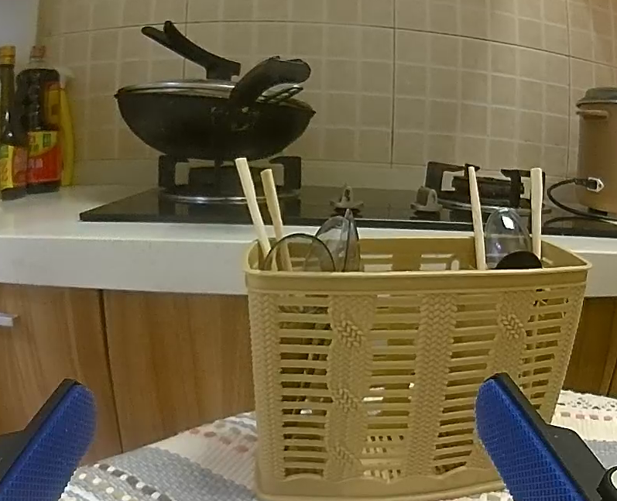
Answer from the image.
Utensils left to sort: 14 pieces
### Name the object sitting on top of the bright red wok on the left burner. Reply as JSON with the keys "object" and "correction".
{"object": "a lid", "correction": "the wok is black, not bright red"}

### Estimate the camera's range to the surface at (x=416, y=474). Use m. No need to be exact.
0.25 m

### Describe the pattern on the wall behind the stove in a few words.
A grid of square tiles

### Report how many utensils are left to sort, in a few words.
14 pieces

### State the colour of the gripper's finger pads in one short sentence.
The gripper's finger pads are blue.

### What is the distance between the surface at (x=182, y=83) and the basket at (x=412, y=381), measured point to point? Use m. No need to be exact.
0.49 m

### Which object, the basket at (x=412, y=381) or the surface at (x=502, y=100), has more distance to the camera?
the surface at (x=502, y=100)

